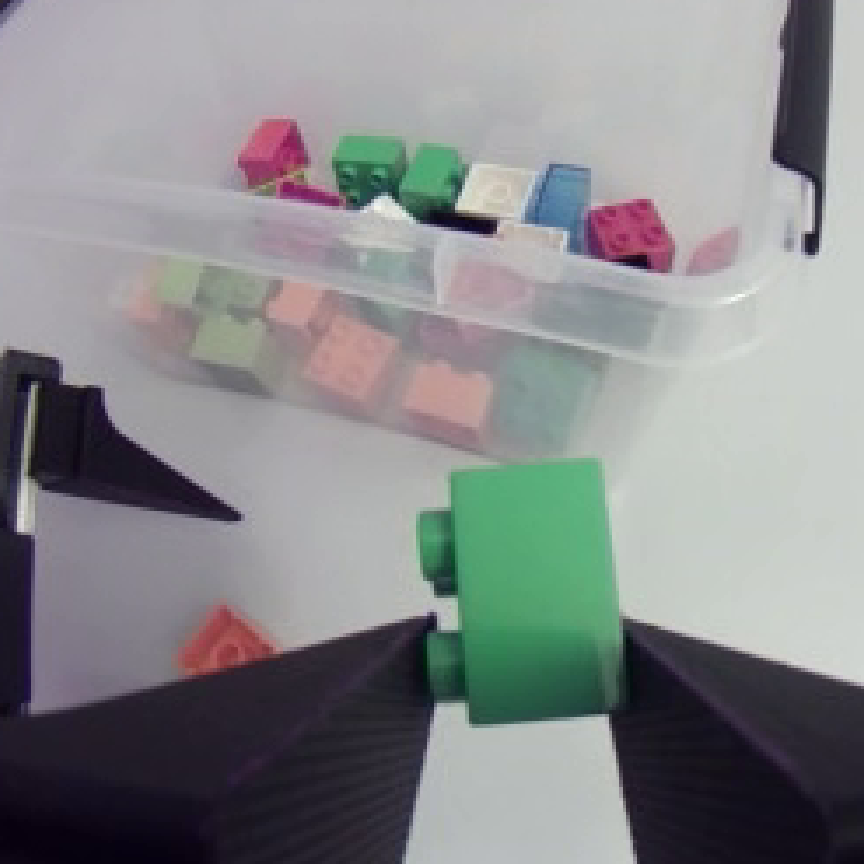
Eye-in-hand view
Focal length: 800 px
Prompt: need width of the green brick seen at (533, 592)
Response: 2.1 cm

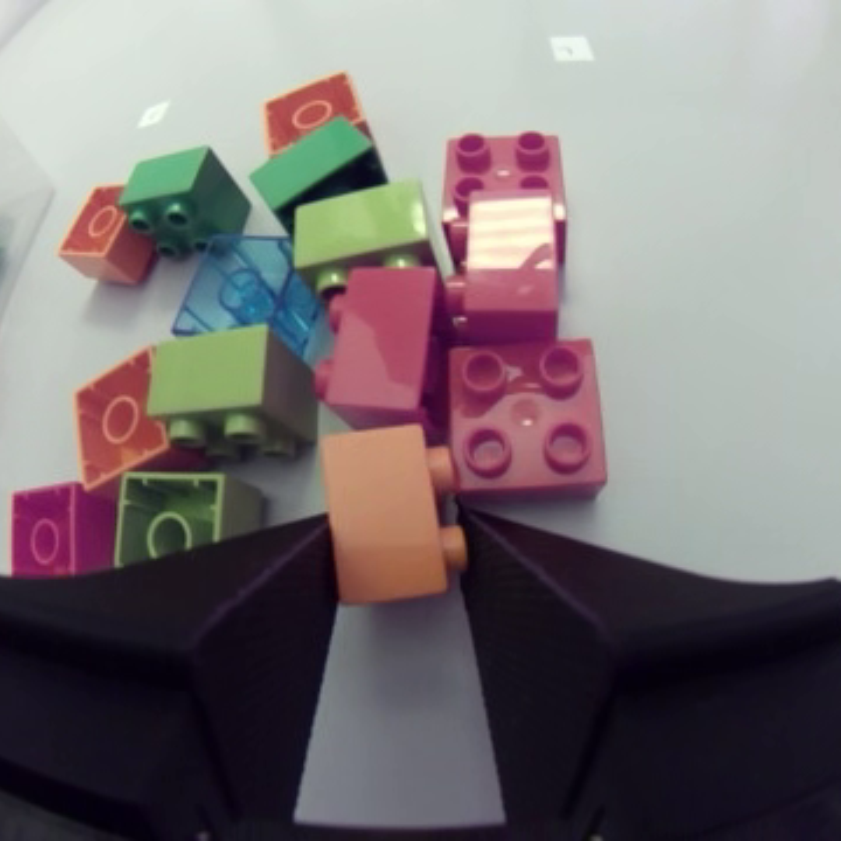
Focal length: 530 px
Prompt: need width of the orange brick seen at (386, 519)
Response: 2.1 cm

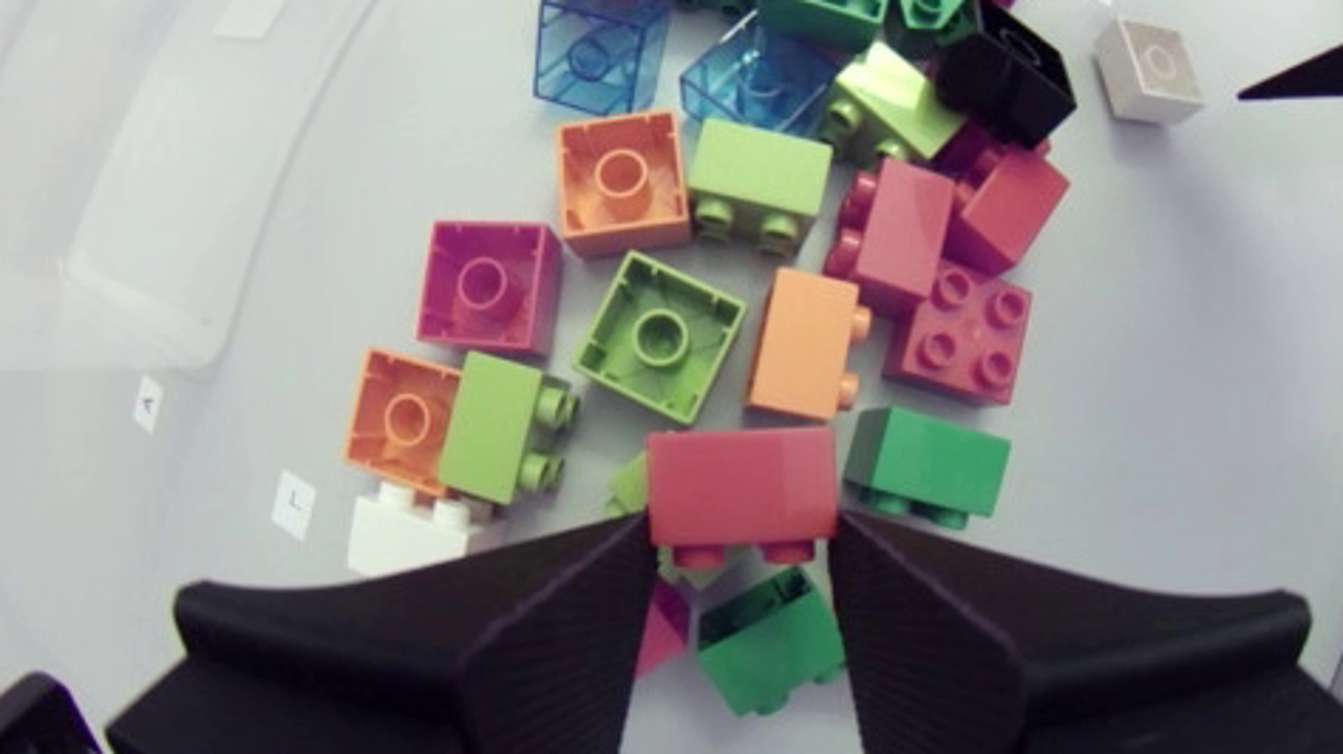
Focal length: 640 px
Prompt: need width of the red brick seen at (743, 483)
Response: 1.9 cm

